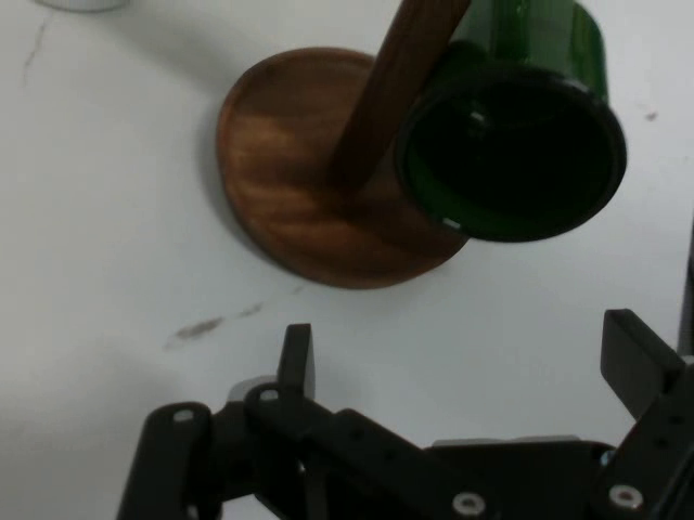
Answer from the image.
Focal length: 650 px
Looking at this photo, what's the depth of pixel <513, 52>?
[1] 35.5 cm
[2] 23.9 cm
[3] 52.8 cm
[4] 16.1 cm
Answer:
2
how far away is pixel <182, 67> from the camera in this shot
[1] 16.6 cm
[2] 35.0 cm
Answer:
2
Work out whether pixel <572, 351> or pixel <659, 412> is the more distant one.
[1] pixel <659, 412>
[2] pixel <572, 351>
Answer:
2
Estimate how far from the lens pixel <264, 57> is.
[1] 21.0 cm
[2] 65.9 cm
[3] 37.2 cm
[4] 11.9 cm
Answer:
3
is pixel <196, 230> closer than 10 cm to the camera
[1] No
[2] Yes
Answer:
1
